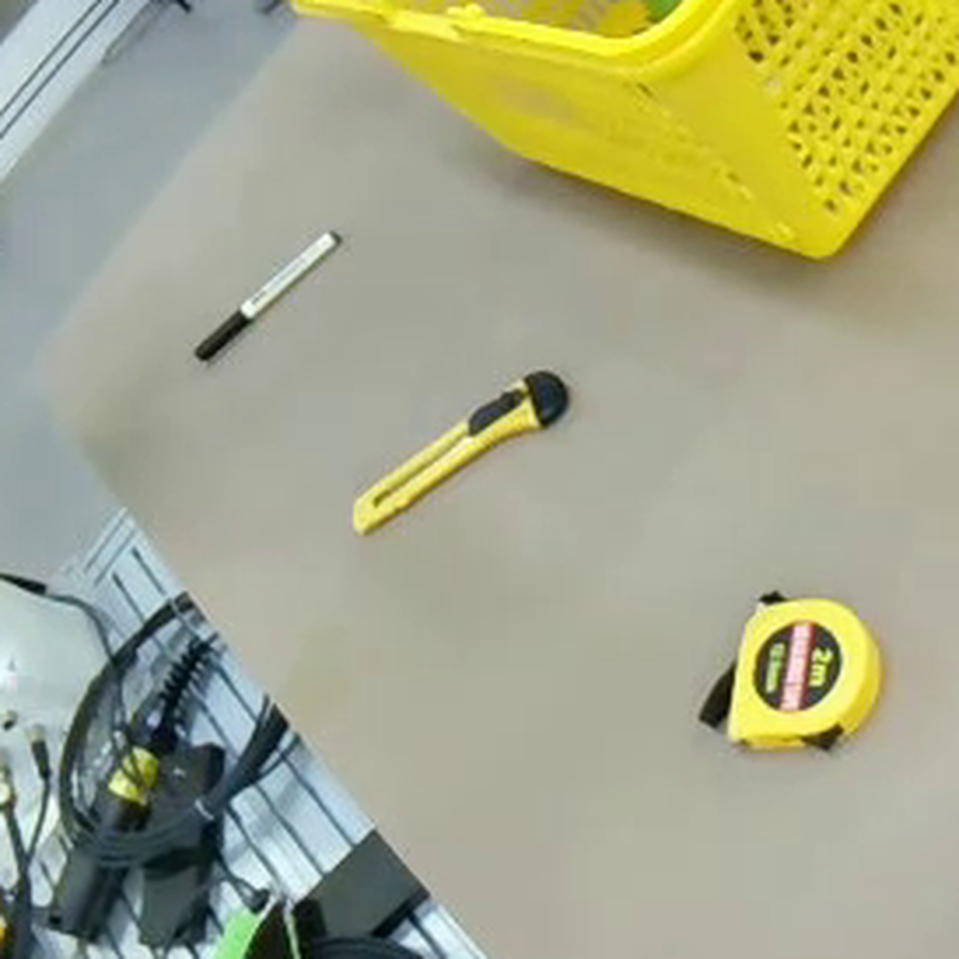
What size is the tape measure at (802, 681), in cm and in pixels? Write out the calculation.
Real span ≈ 6.5 cm
Edges: (770, 746), (842, 602)
Span in the image = √((842 - 770)² + (746 - 602)²) = 161 px
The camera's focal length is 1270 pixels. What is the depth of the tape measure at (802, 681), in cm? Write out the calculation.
Distance = focal length · real span / span in the image = 1270 · 6.5 / 161 = 51.3 cm
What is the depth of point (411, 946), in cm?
73.9
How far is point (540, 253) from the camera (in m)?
0.743
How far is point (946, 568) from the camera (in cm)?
51.2
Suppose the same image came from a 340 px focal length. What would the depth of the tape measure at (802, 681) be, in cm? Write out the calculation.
Distance = focal length · real span / span in the image = 340 · 6.5 / 161 = 13.7 cm
